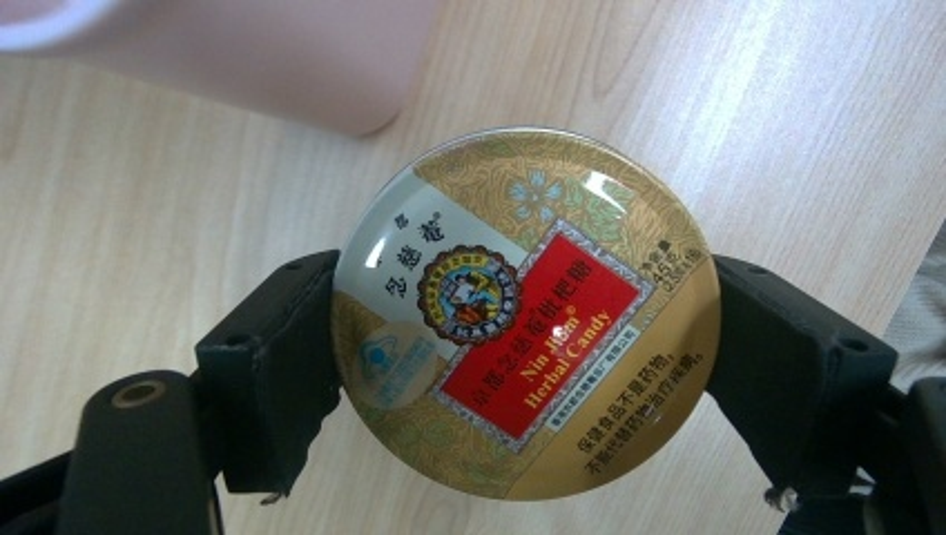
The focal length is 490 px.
The camera sees the round gold candy tin at a depth of 0.082 m.
From the image, the width of the round gold candy tin is estimated at 0.068 m.
